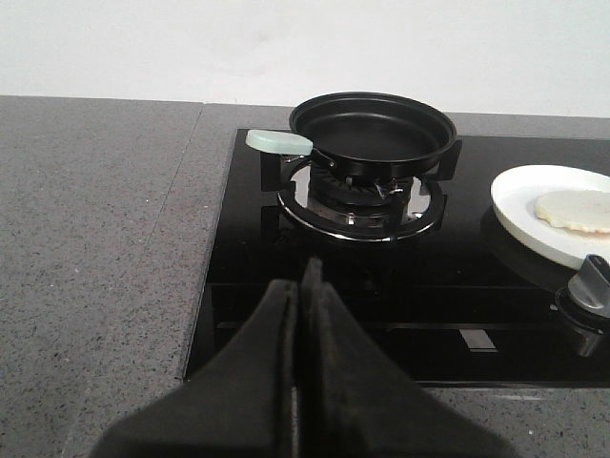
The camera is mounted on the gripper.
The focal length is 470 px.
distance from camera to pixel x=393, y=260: 42.1 centimetres.
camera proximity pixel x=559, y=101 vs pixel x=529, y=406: Pixel x=529, y=406.
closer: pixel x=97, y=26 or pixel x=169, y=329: Pixel x=169, y=329.
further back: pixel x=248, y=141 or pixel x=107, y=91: Pixel x=107, y=91.
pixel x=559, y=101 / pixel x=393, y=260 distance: 50.9 centimetres.
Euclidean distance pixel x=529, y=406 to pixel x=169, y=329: 25.4 centimetres.
